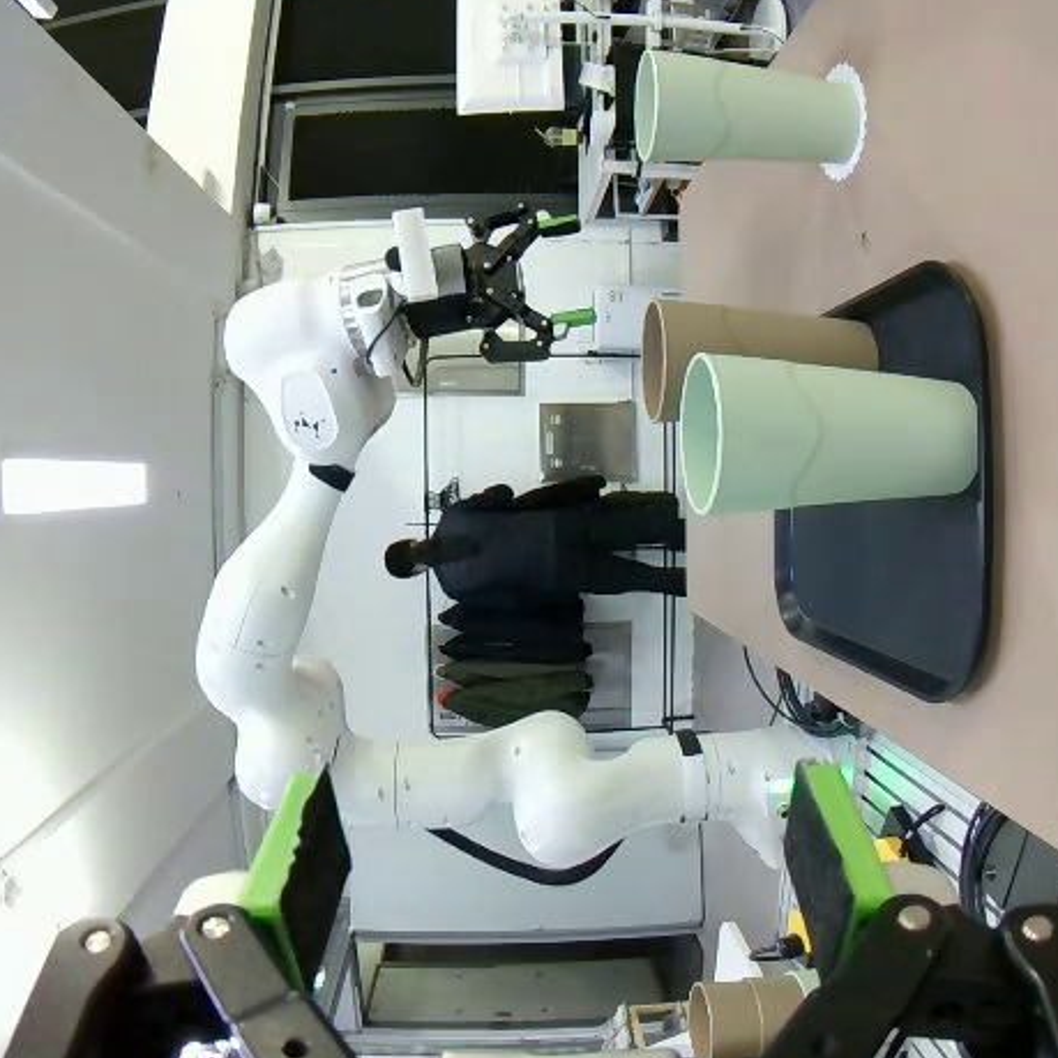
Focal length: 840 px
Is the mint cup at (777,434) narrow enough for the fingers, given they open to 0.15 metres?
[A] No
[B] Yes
[B] Yes

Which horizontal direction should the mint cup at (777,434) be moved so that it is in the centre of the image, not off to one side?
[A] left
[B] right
[A] left

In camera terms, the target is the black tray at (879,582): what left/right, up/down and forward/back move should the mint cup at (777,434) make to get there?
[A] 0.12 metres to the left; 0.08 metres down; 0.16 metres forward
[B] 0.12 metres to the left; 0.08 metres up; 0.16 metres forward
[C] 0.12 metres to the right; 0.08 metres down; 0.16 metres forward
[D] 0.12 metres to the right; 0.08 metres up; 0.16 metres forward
[C] 0.12 metres to the right; 0.08 metres down; 0.16 metres forward

